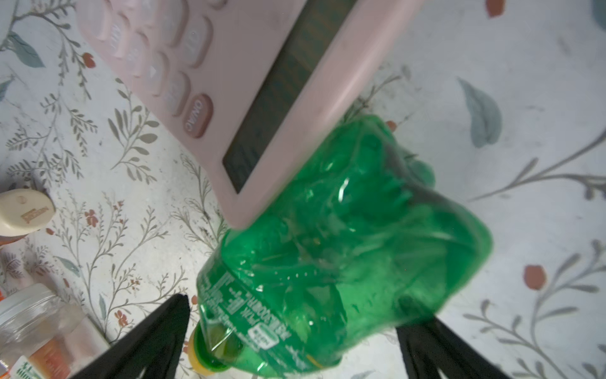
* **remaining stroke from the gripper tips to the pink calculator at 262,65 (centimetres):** 1.7
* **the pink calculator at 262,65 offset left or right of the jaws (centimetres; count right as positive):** -0.8
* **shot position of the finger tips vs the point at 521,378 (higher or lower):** higher
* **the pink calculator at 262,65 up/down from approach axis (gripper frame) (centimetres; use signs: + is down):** -8.9
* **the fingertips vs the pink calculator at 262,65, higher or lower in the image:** lower
